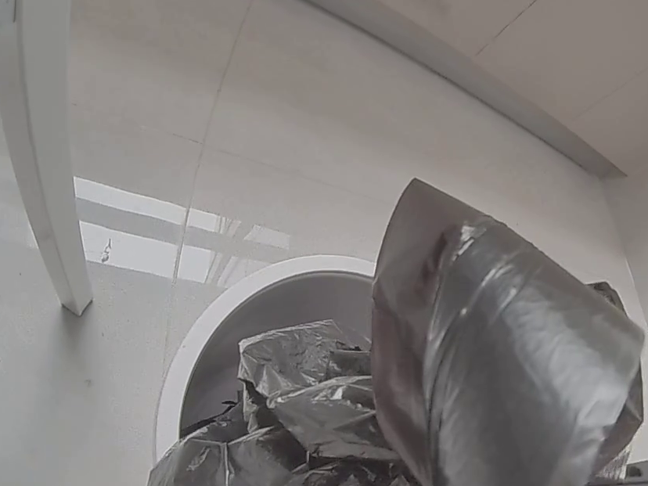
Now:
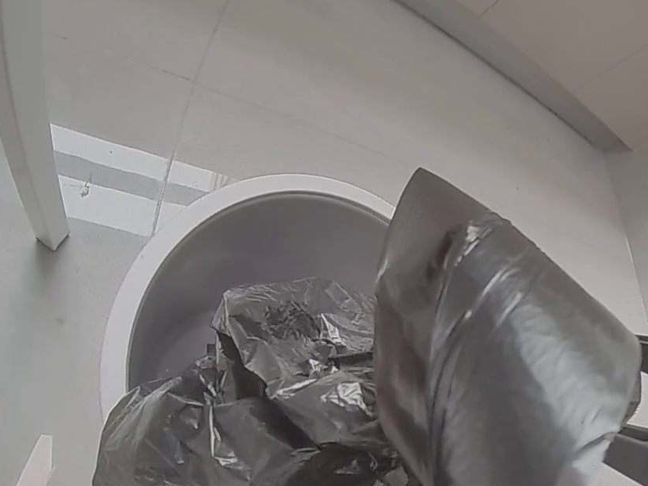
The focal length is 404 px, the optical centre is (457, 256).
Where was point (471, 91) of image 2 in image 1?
[468, 131]
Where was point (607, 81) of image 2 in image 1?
[599, 112]
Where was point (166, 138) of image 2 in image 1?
[180, 199]
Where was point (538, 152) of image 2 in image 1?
[536, 185]
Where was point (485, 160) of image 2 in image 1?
[485, 199]
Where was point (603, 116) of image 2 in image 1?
[597, 145]
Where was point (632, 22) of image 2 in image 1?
[620, 54]
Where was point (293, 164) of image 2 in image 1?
[301, 218]
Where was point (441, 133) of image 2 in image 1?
[441, 176]
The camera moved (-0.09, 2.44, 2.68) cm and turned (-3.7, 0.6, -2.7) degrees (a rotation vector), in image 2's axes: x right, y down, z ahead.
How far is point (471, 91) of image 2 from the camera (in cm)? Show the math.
In image 1: (468, 131)
Lens distortion: too large to triangulate
Depth ≈ 91.2 cm
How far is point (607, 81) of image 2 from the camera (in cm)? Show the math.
In image 1: (599, 112)
Lens distortion: too large to triangulate
Depth ≈ 103.6 cm
